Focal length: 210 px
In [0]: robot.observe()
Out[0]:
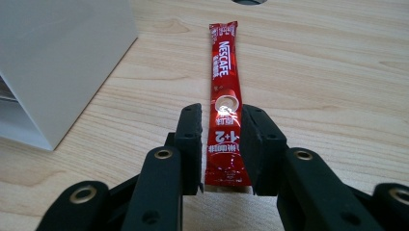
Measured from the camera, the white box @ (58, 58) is 12.1 centimeters away.
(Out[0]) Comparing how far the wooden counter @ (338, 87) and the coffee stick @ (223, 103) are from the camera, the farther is the wooden counter.
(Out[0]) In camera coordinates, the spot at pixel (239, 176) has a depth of 11.7 centimeters.
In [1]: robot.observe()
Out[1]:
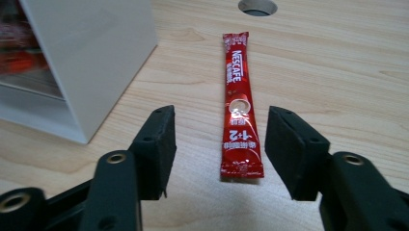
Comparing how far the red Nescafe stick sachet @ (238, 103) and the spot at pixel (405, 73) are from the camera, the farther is the spot at pixel (405, 73).
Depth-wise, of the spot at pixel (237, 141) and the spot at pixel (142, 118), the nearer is the spot at pixel (237, 141).
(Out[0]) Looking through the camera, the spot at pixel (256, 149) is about 7.9 centimeters away.
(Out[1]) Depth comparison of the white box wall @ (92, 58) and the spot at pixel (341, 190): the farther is the white box wall @ (92, 58).
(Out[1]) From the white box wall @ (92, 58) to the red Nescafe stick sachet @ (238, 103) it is 10.6 centimeters.
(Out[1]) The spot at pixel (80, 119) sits 13.9 centimeters from the camera.
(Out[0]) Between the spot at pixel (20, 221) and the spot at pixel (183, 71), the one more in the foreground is the spot at pixel (20, 221).
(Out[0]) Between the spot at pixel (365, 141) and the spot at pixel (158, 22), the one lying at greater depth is the spot at pixel (158, 22).
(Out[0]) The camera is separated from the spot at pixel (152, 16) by 22.2 centimeters.
